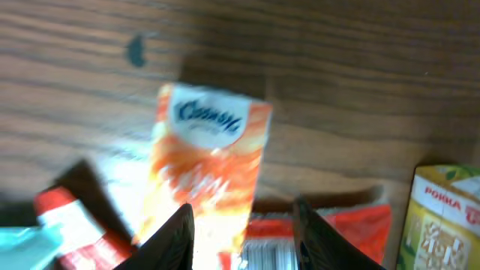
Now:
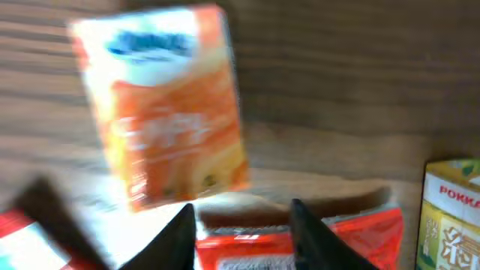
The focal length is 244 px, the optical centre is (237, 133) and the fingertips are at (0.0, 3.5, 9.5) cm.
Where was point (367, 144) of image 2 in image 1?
[365, 147]
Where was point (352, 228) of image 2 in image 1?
[346, 219]
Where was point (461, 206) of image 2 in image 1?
[442, 205]
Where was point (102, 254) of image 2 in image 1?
[129, 231]
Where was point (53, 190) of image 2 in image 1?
[91, 171]
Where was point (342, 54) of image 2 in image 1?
[349, 67]
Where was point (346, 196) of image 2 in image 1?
[343, 191]
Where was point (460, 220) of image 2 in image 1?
[440, 217]
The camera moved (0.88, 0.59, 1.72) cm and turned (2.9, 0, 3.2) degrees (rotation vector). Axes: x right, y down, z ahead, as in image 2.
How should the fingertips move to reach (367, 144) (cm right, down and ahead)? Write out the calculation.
Same point in image 1: (365, 147)
Lens distortion: small
With the camera's turn undone = (365, 147) rotated by (-2.9, 0, -3.2) degrees = (366, 152)
Parallax in y = 152 - 144 = 8 px, too small to triangulate
Estimated depth: about 13.5 cm
Right of the camera = (x - centre x) * depth / focal length = (367 - 237) * 13.5 / 244 = 7.2 cm
Down from the camera = (y - centre y) * depth / focal length = (144 - 133) * 13.5 / 244 = 0.6 cm
From the fingertips = (right, down, depth) - fingertips = (7.2, 0.6, 13.5) - (0.0, 3.5, 9.5) = (7.2, -2.9, 4.0) cm
Is that point where the fingertips would close? no
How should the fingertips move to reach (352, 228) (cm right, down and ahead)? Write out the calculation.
Same point in image 1: (346, 219)
Lens distortion: small
With the camera's turn undone = (346, 219) rotated by (-2.9, 0, -3.2) degrees = (353, 227)
Parallax in x = 353 - 352 = 1 px, too small to triangulate
Estimated depth: about 12.5 cm
Right of the camera = (x - centre x) * depth / focal length = (352 - 237) * 12.5 / 244 = 5.9 cm
Down from the camera = (y - centre y) * depth / focal length = (228 - 133) * 12.5 / 244 = 4.9 cm
From the fingertips = (right, down, depth) - fingertips = (5.9, 4.9, 12.5) - (0.0, 3.5, 9.5) = (5.9, 1.4, 3.0) cm
Is that point where the fingertips would close? no
